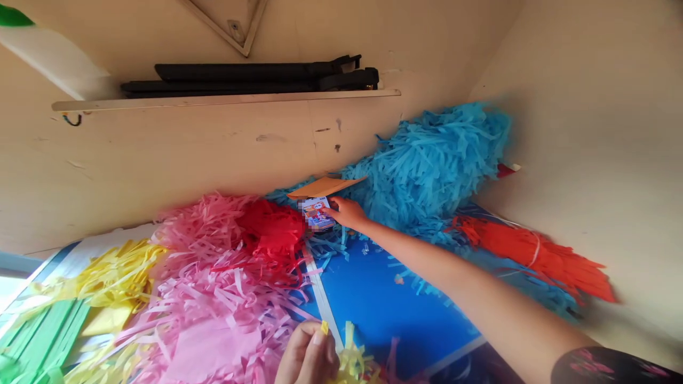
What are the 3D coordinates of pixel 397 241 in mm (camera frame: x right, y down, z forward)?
(108, 140, 355)

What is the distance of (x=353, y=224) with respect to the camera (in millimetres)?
396

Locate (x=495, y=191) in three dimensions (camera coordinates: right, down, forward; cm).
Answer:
(46.9, -0.2, 52.7)

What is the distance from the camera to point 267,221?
48.8 cm

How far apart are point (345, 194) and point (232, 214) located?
0.33 m

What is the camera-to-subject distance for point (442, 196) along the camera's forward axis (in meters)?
0.46

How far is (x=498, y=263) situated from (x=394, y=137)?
0.50 m

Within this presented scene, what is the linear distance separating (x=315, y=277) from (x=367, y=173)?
37.5cm

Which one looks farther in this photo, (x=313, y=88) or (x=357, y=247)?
(x=357, y=247)

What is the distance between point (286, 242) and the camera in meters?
0.42

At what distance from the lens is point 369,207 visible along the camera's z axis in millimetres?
458

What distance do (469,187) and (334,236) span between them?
419mm

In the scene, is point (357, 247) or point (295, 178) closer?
point (357, 247)

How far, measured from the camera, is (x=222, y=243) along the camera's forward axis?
434 mm

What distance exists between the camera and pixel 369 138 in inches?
21.07

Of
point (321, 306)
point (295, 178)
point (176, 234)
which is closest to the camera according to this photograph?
point (321, 306)

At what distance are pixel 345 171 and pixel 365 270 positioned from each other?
37.4cm

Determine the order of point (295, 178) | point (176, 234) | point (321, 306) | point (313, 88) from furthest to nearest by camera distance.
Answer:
point (295, 178), point (176, 234), point (321, 306), point (313, 88)

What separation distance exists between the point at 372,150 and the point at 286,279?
1.779ft

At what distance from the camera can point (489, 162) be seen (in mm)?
423

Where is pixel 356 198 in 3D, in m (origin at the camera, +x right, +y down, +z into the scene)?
(0.032, 0.025, 0.493)

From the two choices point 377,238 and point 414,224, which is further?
point 414,224

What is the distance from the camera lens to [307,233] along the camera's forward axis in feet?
1.52
